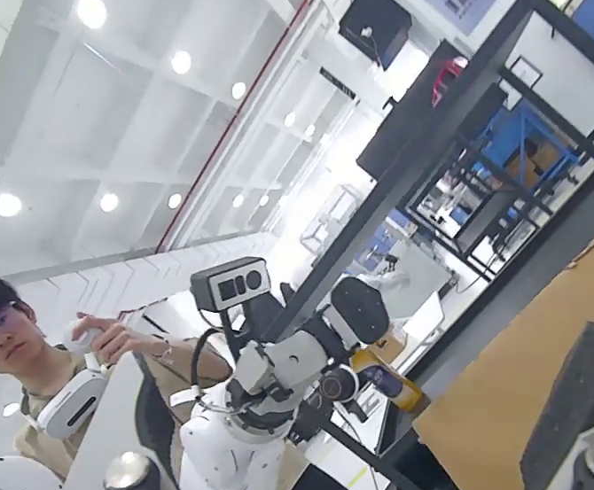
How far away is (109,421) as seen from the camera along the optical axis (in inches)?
3.72

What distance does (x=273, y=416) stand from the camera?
37.7 centimetres

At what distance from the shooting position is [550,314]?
0.904 feet

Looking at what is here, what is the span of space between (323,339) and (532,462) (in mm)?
283

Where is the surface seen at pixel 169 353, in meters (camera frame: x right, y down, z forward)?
(-0.276, 0.245, 0.949)

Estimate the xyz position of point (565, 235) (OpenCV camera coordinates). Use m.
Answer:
(0.508, -0.017, 0.761)

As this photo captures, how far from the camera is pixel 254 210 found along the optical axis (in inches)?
235.62

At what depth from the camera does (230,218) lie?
604.3 centimetres

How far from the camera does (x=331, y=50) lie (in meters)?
5.17

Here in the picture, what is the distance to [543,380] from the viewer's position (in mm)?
268

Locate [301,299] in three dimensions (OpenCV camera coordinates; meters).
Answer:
(0.002, 0.108, 0.761)

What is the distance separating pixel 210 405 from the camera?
1.371ft

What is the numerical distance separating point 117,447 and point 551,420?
9.0 cm

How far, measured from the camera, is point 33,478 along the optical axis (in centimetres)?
50.5
